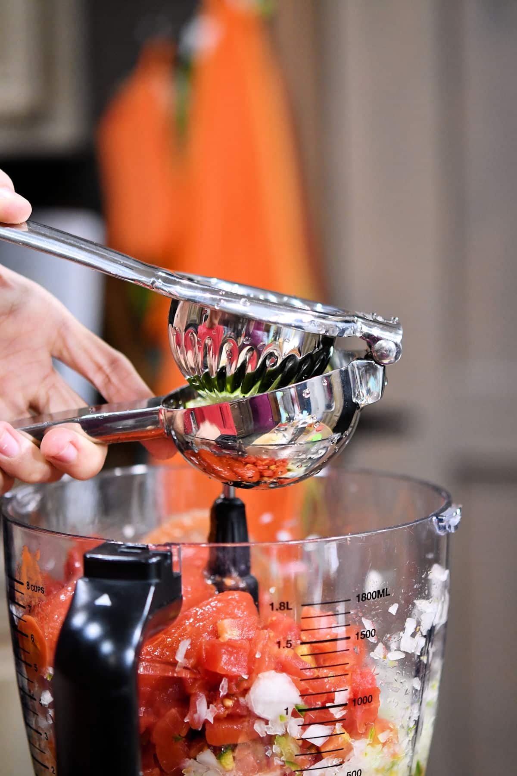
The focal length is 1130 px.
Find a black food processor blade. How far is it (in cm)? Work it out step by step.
Location: (230, 546)
Edge pixels: (224, 488), (235, 589)
Size in pixels = sqrt((235 - 224)^2 + (589 - 488)^2) = 102 px
True size: about 4.0 cm
Distance from the camera = focal length * true size / size in pixels = 1130 * 4.0 / 102 = 44.3 cm
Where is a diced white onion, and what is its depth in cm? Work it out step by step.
Location: (272, 695)
Edge pixels: (247, 704), (295, 686)
Size in pixels = sqrt((295 - 247)^2 + (704 - 686)^2) = 51 px
True size: about 1.8 cm
Distance from the camera = focal length * true size / size in pixels = 1130 * 1.8 / 51 = 39.9 cm
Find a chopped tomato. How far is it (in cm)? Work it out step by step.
Location: (198, 625)
Edge pixels: (142, 658), (250, 595)
Size in pixels = sqrt((250 - 142)^2 + (658 - 595)^2) = 125 px
True size: about 4.6 cm
Distance from the camera = focal length * true size / size in pixels = 1130 * 4.6 / 125 = 41.6 cm
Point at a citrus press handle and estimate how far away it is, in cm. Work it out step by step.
Location: (106, 421)
Edge pixels: (13, 424), (163, 420)
Size in pixels = sqrt((163 - 13)^2 + (424 - 420)^2) = 150 px
True size: about 6.1 cm
Distance from the camera = focal length * true size / size in pixels = 1130 * 6.1 / 150 = 46.0 cm
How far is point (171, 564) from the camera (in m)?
0.399
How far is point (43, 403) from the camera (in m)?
0.539
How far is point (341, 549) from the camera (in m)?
0.415
